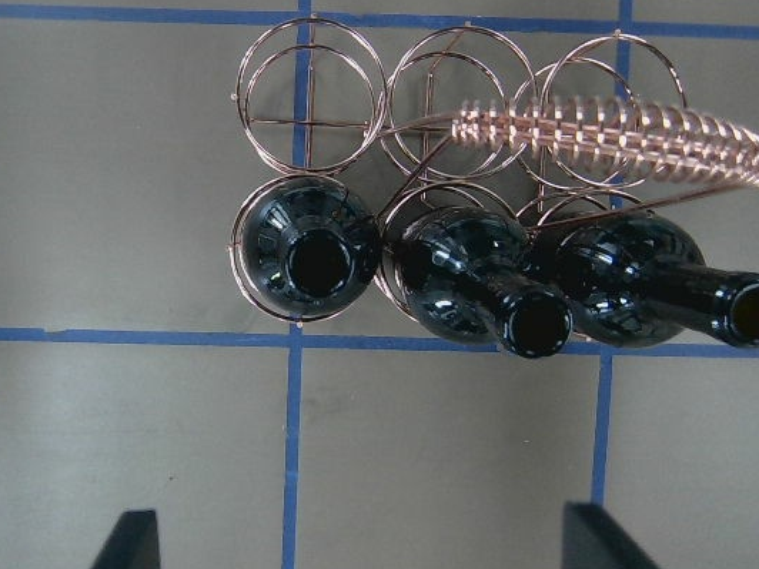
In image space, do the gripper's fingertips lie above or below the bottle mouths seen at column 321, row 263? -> below
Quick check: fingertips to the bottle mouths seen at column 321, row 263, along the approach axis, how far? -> 8.9 centimeters
